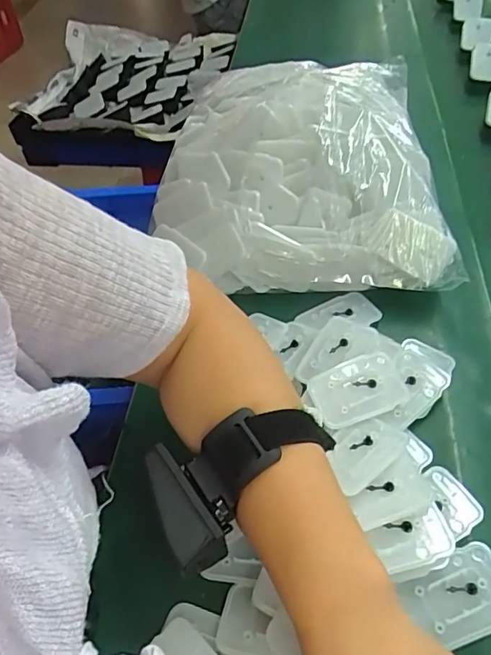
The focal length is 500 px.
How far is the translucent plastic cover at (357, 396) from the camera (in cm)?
37.0
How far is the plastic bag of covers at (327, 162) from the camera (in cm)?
51.6
